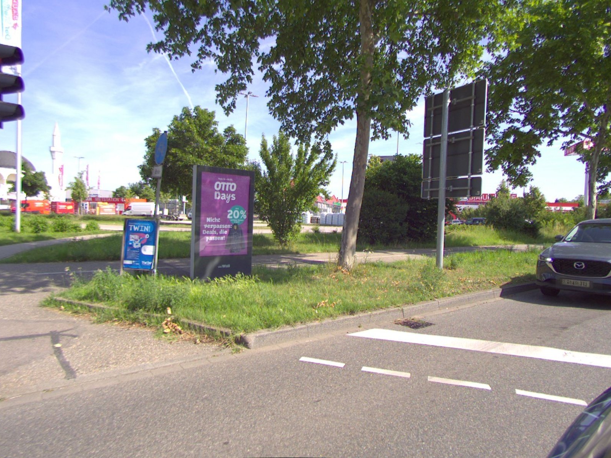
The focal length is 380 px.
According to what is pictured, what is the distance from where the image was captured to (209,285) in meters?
7.09

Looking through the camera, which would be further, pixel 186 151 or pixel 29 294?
pixel 186 151

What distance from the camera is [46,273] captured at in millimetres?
8149

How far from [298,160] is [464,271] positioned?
8870 mm

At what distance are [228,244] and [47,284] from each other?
3.53 meters

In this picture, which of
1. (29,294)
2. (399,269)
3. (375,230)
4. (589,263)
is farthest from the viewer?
(375,230)

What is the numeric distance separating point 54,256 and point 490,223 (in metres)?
30.6

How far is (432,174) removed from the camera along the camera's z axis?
1124 centimetres

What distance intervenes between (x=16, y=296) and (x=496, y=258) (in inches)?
541

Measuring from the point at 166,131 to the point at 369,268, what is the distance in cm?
575

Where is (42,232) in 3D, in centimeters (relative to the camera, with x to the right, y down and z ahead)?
(-1209, 15, 1693)

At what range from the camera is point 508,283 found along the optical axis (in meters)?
8.96

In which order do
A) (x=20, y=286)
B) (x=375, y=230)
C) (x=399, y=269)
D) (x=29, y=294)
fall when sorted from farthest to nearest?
(x=375, y=230)
(x=399, y=269)
(x=20, y=286)
(x=29, y=294)

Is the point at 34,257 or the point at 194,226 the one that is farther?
the point at 34,257

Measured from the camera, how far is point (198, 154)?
77.8 feet

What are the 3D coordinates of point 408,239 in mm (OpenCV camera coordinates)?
(5448, 519, 20342)

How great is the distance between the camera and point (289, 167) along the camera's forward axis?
15367 millimetres

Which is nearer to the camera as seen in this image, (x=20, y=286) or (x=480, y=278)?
(x=20, y=286)

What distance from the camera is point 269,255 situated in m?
13.4

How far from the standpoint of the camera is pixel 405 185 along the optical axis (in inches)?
866

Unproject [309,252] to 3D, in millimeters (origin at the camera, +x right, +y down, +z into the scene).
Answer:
(136, 909, 15149)

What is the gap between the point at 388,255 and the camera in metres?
15.2

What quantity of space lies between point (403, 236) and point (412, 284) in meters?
13.8
